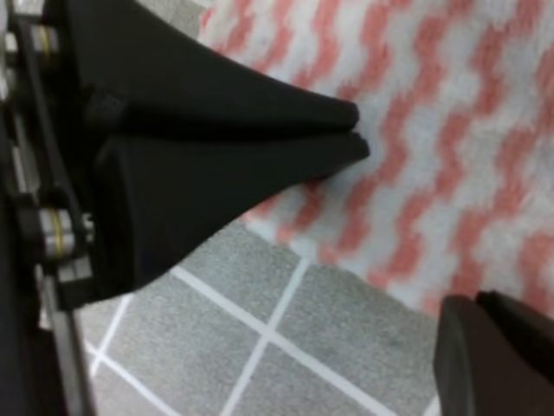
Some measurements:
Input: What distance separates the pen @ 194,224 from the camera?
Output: Not found
Input: How far is the striped cloth @ 449,130 from where the picture was taken?
Output: 133 mm
Input: What's the camera depth reading for the point at 267,308?
Output: 153 mm
